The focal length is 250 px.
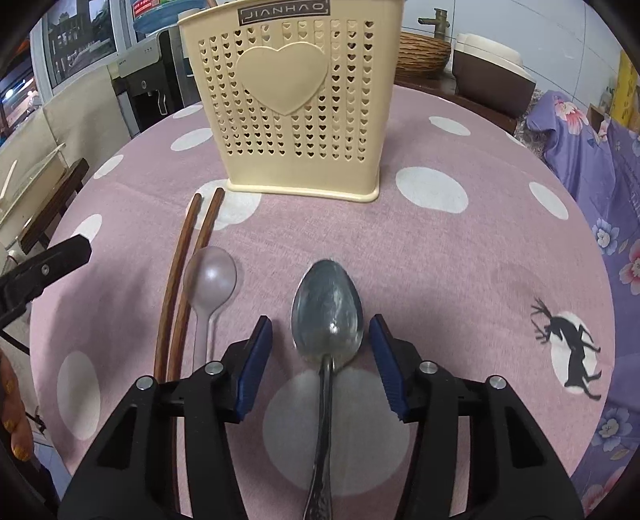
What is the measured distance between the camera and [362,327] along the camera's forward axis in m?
0.118

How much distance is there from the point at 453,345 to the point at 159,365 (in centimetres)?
16.5

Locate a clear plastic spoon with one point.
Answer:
(210, 280)

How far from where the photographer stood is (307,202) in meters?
0.189

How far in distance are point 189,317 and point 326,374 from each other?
0.088 m

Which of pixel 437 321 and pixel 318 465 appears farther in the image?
pixel 437 321

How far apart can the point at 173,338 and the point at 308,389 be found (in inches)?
3.19

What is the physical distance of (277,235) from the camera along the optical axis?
0.168 m

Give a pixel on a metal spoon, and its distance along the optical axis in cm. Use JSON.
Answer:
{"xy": [328, 316], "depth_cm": 11.3}

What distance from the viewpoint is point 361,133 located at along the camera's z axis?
0.470 ft

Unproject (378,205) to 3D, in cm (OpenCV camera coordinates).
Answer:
(4.5, -4.2, 18.5)

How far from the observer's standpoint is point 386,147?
0.798 ft

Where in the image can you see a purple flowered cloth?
(600, 180)

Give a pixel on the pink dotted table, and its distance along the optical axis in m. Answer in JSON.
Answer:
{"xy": [460, 260], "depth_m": 0.152}

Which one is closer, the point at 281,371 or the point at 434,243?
the point at 281,371

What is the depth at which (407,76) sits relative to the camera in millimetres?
521

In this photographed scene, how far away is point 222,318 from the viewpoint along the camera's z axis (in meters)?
0.132

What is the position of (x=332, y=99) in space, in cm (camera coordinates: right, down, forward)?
(0.7, -9.6, 12.7)

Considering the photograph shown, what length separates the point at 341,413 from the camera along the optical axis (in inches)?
3.95

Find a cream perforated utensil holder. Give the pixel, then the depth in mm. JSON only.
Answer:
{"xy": [296, 108], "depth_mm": 134}

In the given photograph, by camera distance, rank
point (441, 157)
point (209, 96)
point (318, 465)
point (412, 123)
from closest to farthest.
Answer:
point (318, 465), point (209, 96), point (441, 157), point (412, 123)

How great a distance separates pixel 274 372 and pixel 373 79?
0.550 ft
